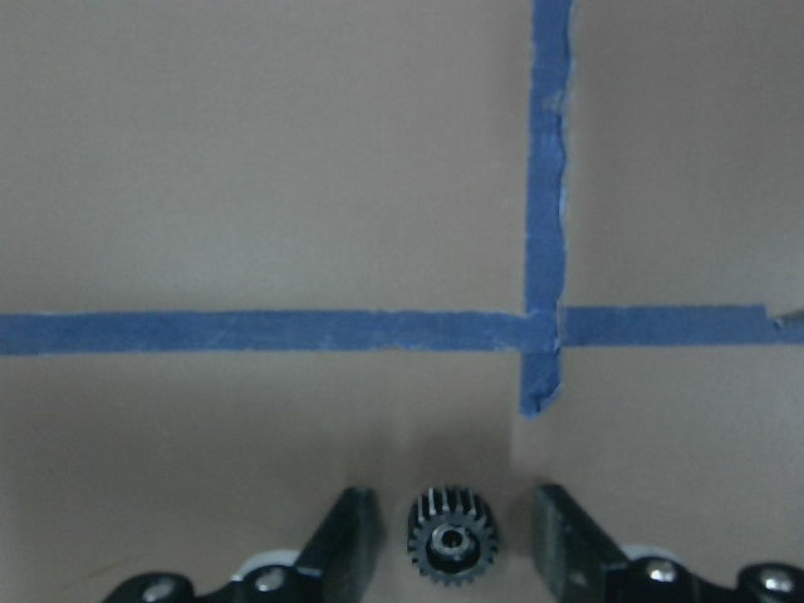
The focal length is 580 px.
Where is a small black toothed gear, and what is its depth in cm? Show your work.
Pixel: (450, 521)
Edges: (407, 535), (496, 535)
Size in the image = 496 - 407 = 89 px
Physical size ~ 2.2 cm
Distance from the camera = focal length * physical size / size in the image = 580 * 2.2 / 89 = 14.3 cm
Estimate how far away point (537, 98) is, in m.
0.13
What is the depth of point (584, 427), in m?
0.15
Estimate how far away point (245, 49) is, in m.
0.13
